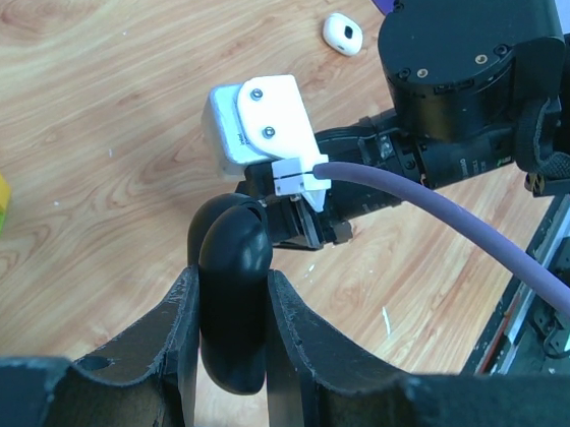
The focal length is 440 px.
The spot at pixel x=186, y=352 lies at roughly 3.5 inches from the camera.
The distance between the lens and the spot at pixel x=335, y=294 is 17.7 inches.
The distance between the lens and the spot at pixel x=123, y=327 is 12.9 inches.
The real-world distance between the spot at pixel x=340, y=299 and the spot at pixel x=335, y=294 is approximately 0.3 inches.
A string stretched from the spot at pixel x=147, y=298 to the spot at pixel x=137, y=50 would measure 9.2 inches.
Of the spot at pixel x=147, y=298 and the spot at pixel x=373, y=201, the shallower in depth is the spot at pixel x=373, y=201.
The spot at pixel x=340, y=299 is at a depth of 17.8 inches.
